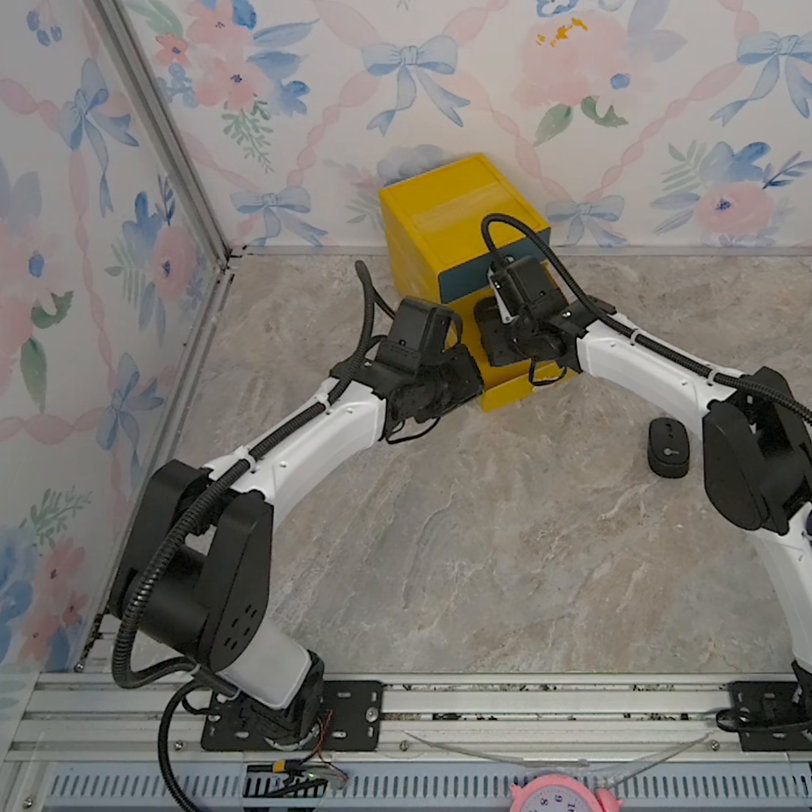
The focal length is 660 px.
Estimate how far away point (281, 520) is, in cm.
50.8
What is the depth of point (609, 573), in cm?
86.7
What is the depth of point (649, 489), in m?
0.940
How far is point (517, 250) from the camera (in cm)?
94.0
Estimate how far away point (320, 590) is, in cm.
85.1
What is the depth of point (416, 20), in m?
0.941
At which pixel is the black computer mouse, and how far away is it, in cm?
(669, 438), 96.7 cm
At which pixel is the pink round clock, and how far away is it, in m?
(544, 792), 0.691 m
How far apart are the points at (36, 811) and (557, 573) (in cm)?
63.0
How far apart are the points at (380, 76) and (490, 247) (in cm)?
35.6
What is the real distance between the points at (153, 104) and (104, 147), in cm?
11.6
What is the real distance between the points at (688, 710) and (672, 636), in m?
0.079
